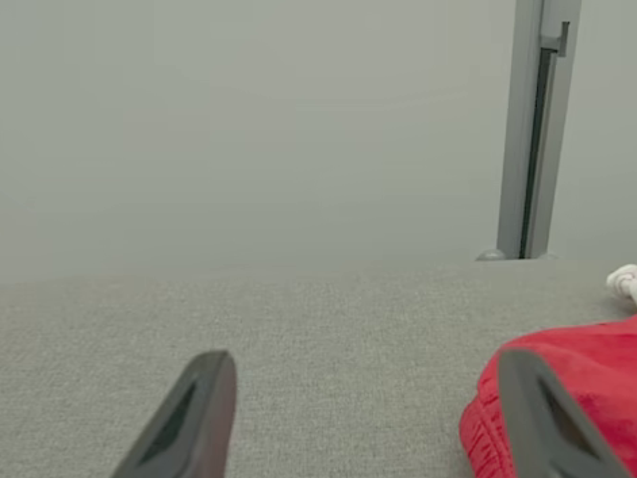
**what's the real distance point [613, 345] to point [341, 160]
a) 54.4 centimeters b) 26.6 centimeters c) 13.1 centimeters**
a)

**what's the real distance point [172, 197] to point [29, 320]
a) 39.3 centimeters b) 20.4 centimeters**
a)

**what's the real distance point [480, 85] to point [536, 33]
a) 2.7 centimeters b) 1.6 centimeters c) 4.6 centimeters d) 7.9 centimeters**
d)

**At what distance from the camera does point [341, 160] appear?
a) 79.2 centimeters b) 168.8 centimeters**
a)

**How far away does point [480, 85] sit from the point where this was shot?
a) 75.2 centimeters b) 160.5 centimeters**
a)

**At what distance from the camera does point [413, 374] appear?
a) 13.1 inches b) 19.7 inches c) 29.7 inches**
a)

